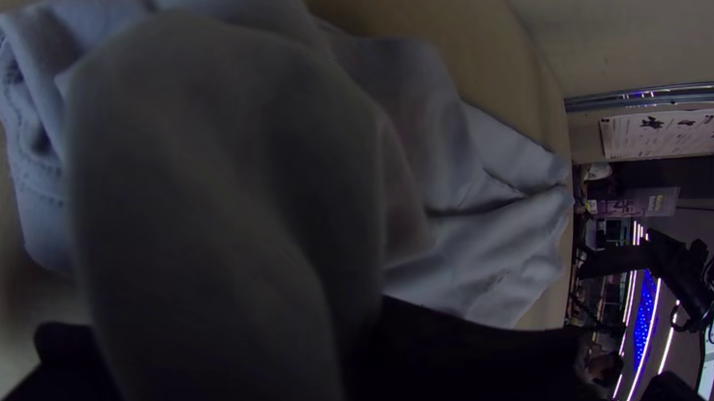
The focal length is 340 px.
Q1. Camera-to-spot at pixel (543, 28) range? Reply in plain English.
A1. Relative to the camera, the spot at pixel (543, 28) sits at a depth of 17.7 inches.

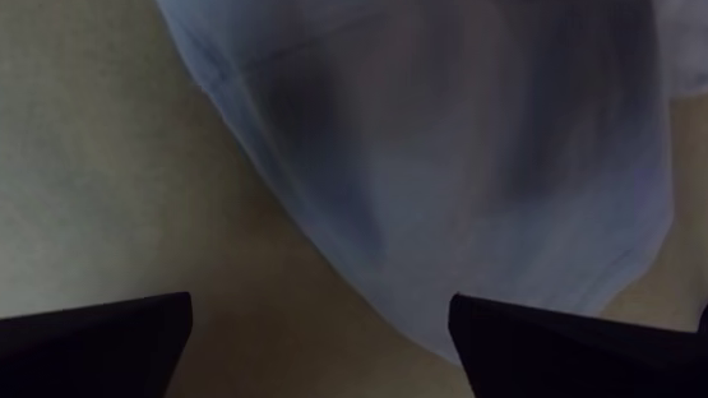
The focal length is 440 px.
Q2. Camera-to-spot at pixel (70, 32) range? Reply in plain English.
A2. Relative to the camera, the spot at pixel (70, 32) sits at a depth of 4.4 inches.

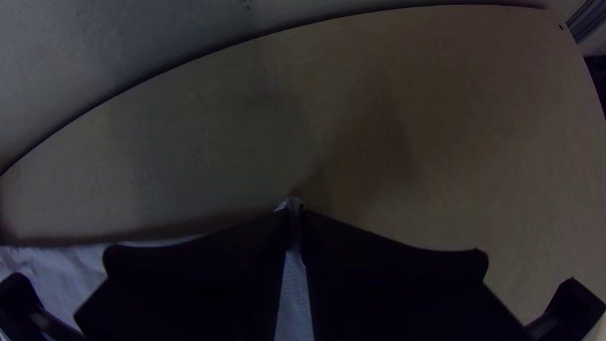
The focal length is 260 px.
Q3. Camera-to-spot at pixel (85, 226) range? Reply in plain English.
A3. Relative to the camera, the spot at pixel (85, 226) sits at a depth of 4.9 inches.

